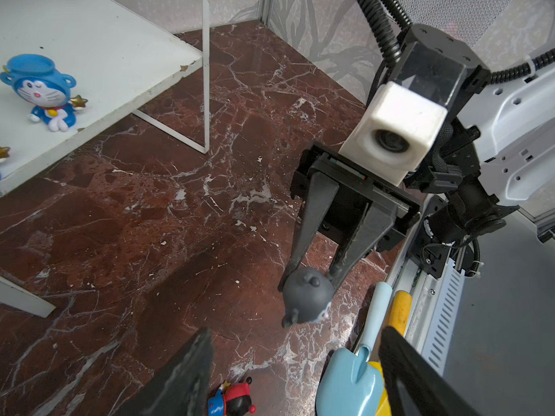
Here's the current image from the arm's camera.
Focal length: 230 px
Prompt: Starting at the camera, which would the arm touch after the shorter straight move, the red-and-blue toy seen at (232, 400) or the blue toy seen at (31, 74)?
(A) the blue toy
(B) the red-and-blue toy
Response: A

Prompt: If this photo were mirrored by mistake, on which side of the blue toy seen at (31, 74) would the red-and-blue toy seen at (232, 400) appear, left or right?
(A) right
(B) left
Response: B

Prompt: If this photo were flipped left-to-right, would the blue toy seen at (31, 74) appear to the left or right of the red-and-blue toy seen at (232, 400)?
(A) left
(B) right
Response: B

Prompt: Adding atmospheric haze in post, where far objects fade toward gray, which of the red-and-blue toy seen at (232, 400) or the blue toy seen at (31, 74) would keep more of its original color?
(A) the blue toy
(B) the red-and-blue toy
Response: A

